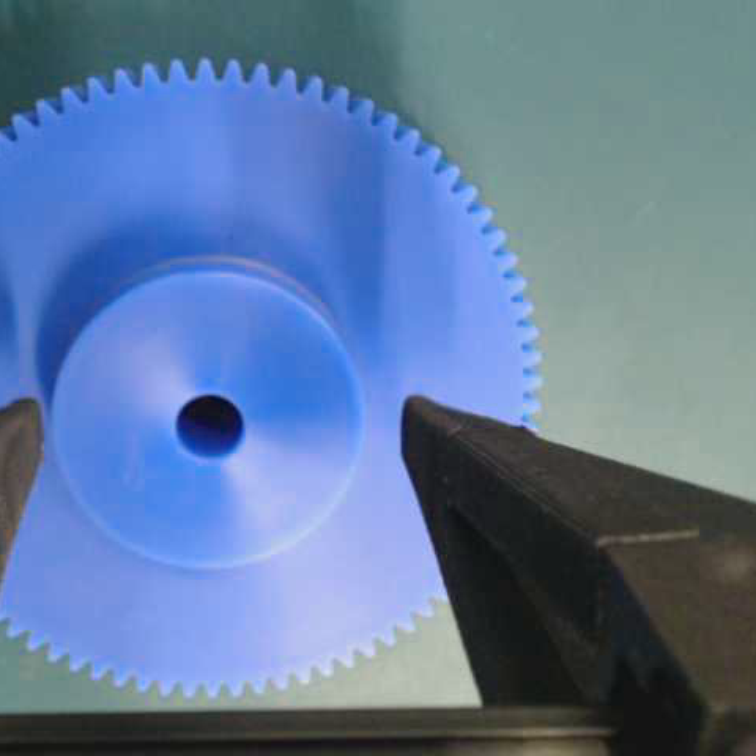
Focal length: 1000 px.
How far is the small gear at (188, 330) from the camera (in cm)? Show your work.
Real span: about 12.1 cm
Edge pixels: (39, 101), (390, 641)
Apparent span = sqrt((390 - 39)^2 + (641 - 101)^2) = 644 px
Distance from the camera = focal length * real span / apparent span = 1000 * 12.1 / 644 = 18.8 cm
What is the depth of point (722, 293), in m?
0.20
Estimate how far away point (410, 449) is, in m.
0.16
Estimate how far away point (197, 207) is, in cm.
17.4
